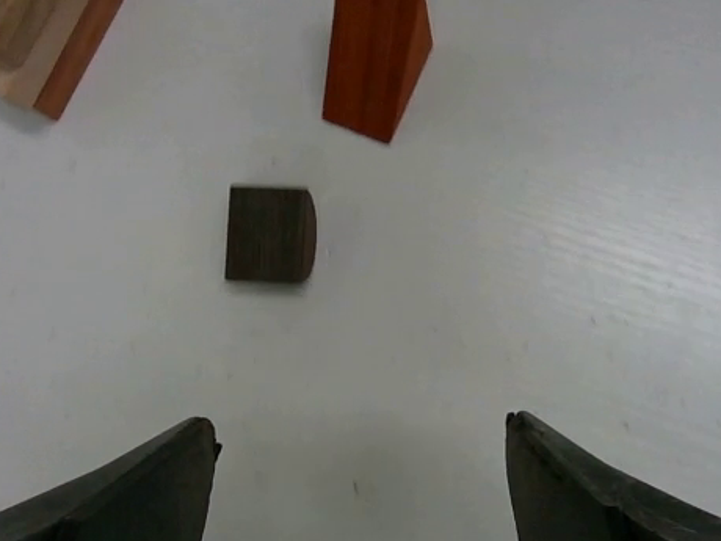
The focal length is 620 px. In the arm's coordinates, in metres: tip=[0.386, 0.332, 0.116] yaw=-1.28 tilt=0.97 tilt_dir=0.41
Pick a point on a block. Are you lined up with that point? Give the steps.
Block: at (383, 38)
Spot straight below the gripper: (406, 420)
Error right in the image ≈ -0.002 m
Error up in the image ≈ 0.129 m
Image right, in the arm's axes = (cos(yaw), sin(yaw)) = (cos(-1.28), sin(-1.28)) = (0.287, -0.958)
Image up, in the arm's axes = (-sin(yaw), cos(yaw)) = (0.958, 0.287)
Move = error right · image right + error up · image up = -0.002 · (0.287, -0.958) + 0.129 · (0.958, 0.287) = (0.123, 0.039) m
Goal = tip + move = (0.386, 0.332) + (0.123, 0.039) = (0.509, 0.371) m
Distance to move = √(0.123² + 0.039²) = 0.129 m
Lined up (within 0.02 m)? 0.129 ≥ 0.02, so no
